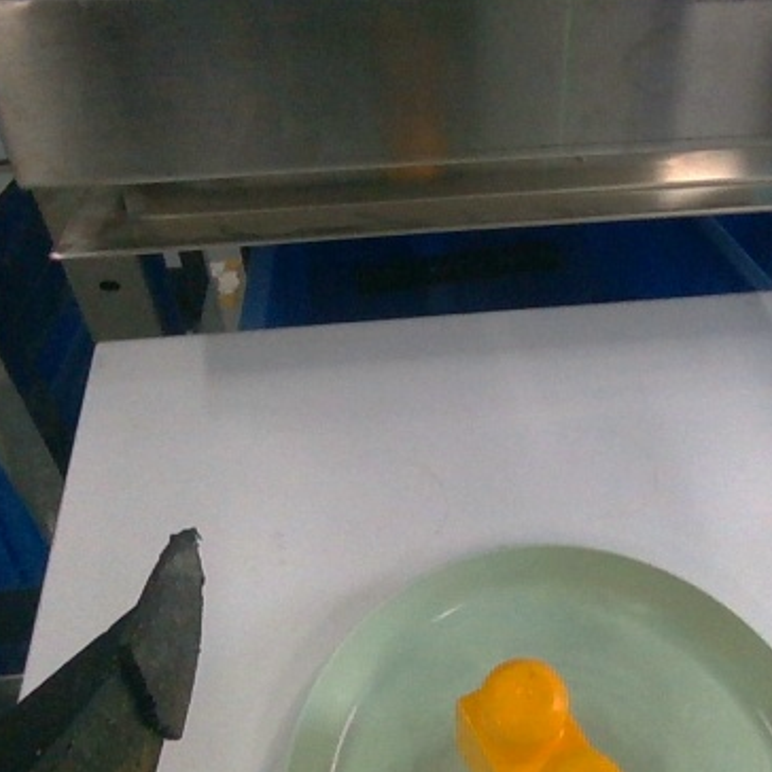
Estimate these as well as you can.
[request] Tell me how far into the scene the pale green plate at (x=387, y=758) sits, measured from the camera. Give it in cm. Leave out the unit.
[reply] 28.7
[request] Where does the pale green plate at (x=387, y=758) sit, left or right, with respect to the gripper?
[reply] left
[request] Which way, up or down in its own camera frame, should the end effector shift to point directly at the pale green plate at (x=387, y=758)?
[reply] down
